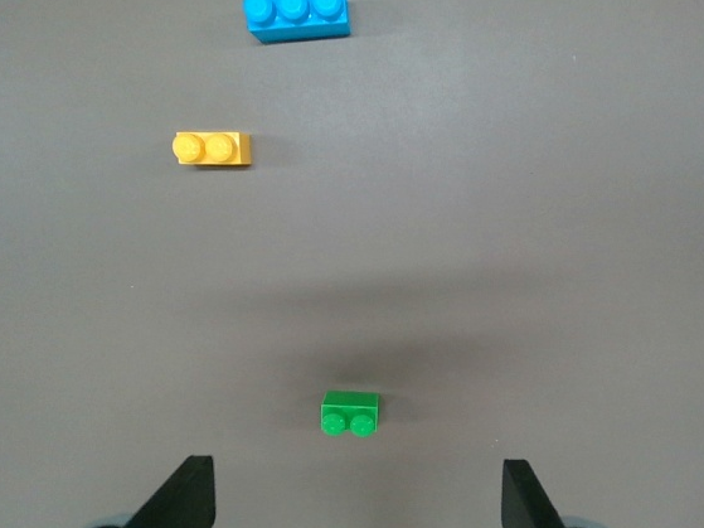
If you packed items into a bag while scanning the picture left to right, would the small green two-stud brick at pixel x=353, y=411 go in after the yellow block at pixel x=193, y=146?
yes
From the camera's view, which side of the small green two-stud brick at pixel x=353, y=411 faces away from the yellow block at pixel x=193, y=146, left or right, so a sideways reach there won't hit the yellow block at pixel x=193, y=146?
right
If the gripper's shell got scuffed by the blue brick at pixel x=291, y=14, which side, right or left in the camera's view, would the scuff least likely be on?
right
